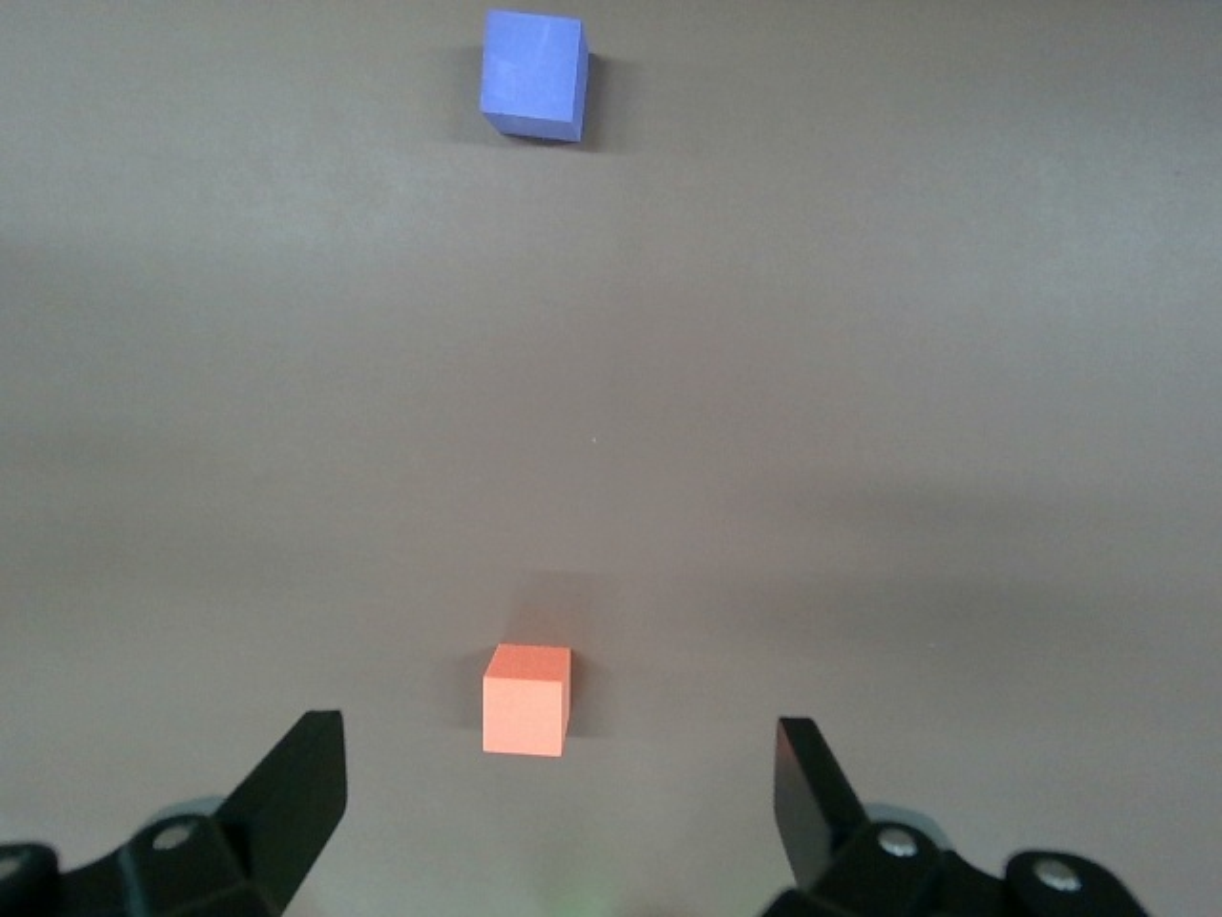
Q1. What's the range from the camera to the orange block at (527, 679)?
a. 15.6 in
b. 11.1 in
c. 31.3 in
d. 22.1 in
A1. d. 22.1 in

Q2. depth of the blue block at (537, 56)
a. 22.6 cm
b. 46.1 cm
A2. b. 46.1 cm

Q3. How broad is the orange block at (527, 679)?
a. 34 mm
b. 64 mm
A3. b. 64 mm

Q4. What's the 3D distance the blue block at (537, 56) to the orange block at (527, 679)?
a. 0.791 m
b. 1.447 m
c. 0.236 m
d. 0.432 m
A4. d. 0.432 m

